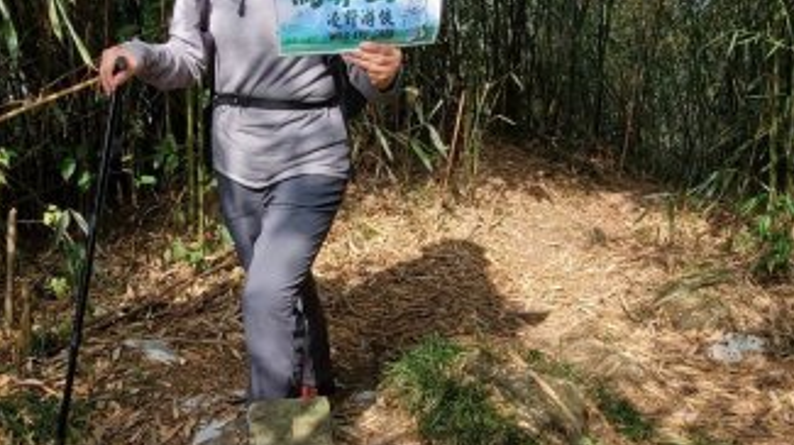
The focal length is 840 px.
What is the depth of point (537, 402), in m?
2.277
